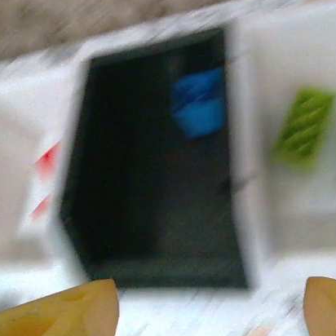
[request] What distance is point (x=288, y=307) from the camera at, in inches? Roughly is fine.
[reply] ~8 in.
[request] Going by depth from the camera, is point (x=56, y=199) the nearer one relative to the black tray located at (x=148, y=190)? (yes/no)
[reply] Yes.
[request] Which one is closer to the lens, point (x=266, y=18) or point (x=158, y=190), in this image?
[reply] Point (x=266, y=18).
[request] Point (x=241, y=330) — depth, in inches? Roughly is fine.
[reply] ~8 in.
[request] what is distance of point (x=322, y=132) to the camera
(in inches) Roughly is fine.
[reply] ~9 in.
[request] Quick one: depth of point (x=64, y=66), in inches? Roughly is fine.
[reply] ~11 in.
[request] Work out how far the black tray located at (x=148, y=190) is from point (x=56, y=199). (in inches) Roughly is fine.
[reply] ~3 in.
